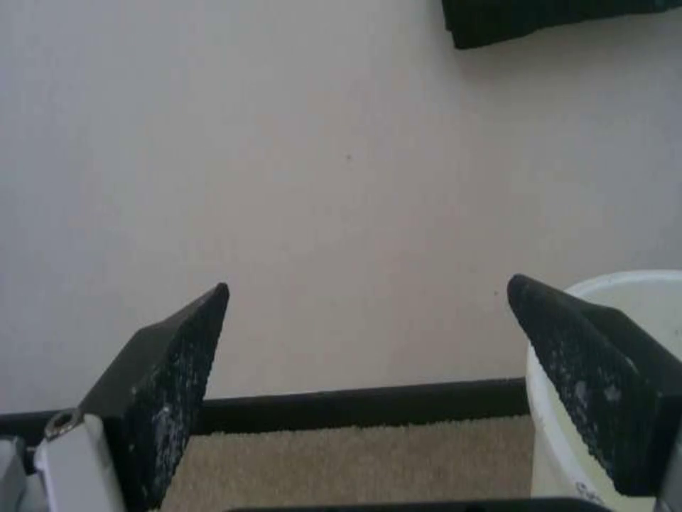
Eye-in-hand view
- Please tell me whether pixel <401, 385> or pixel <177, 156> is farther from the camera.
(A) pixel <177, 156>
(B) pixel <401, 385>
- (B)
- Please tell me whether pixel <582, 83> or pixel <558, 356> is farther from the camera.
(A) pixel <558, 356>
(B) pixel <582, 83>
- (B)
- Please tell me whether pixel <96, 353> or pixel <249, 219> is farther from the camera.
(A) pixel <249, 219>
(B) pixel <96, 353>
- (B)
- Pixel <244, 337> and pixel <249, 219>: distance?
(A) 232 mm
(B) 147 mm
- (B)
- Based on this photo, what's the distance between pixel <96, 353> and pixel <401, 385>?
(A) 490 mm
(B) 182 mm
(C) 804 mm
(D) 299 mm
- (A)
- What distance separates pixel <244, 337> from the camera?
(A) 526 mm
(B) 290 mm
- (A)
